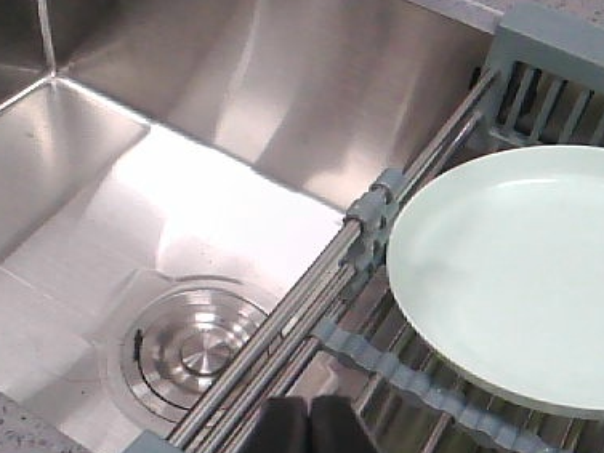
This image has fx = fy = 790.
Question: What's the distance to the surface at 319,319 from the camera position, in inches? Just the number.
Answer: 13.0

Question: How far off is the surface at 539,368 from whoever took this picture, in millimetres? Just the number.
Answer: 329

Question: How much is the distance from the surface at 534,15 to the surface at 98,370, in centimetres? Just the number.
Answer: 33.5

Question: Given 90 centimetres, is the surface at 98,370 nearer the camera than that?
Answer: yes

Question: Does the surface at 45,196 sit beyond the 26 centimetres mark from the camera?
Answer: yes

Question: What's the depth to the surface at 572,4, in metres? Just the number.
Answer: 0.487

